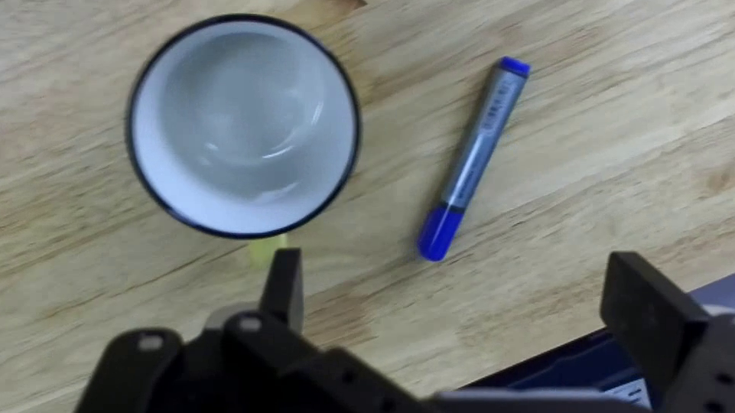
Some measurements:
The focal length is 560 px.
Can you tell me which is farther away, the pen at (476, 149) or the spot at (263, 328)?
The pen at (476, 149).
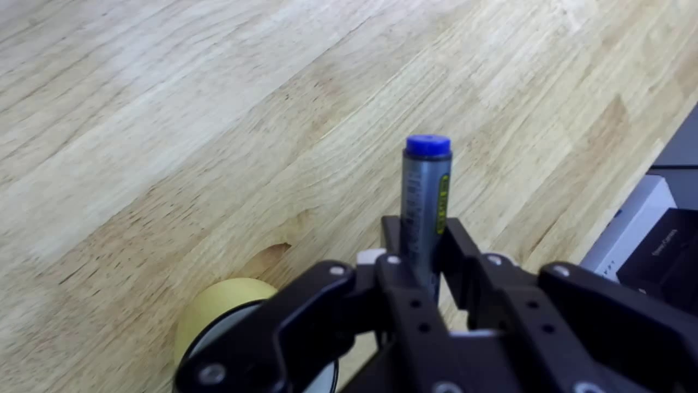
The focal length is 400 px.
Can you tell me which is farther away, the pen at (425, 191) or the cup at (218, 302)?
The cup.
